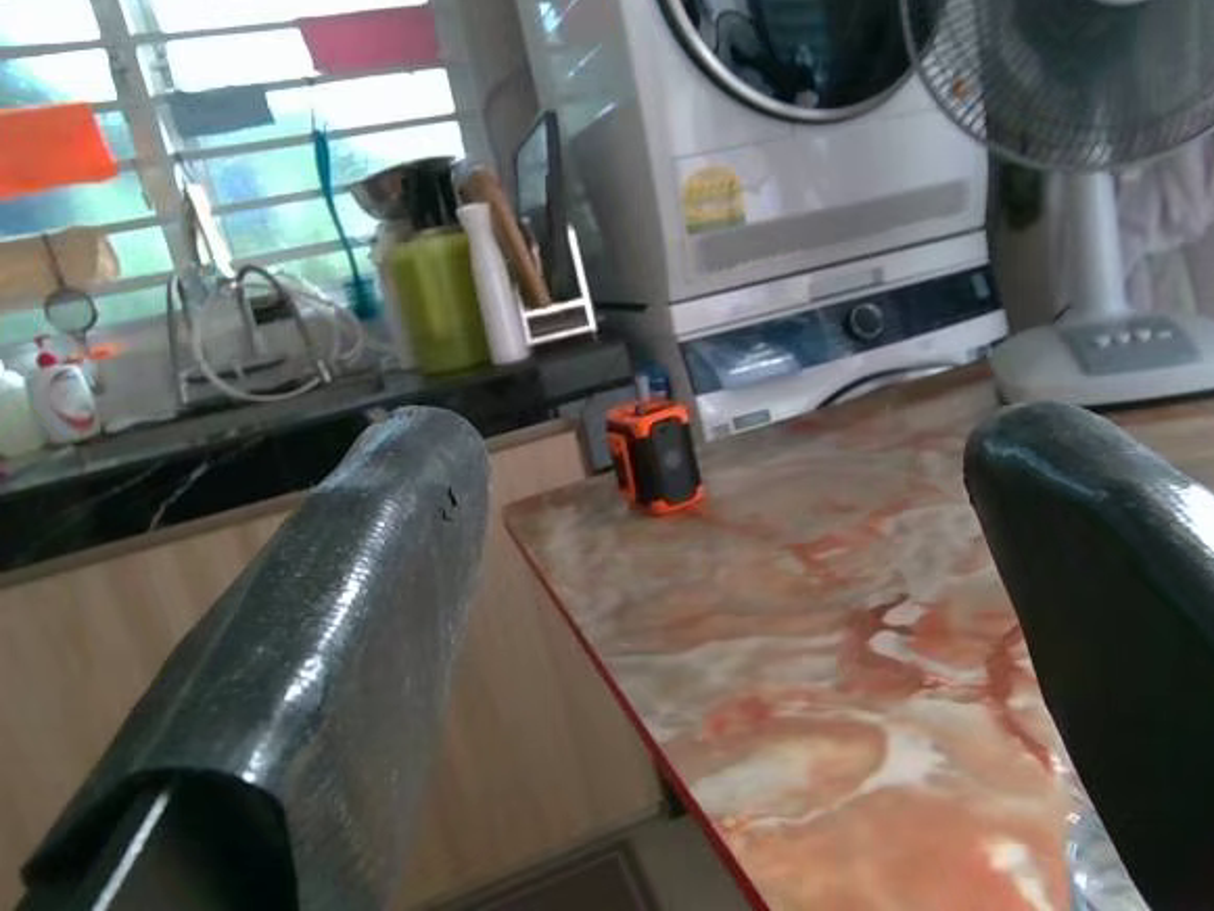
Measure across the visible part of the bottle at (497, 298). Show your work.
Real span ≈ 22.5 cm
Edge pixels: (475, 202), (513, 363)
Span in pixels = √((513 - 475)² + (363 - 202)²) = 165 px
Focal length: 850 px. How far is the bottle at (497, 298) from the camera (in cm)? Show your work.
Distance from the camera = focal length · real span / span in pixels = 850 · 22.5 / 165 = 115.9 cm
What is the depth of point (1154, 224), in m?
1.066
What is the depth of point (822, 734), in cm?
40.4
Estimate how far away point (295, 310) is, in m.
1.355
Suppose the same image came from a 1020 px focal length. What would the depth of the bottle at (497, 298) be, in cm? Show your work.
Distance from the camera = focal length · real span / span in pixels = 1020 · 22.5 / 165 = 139.1 cm
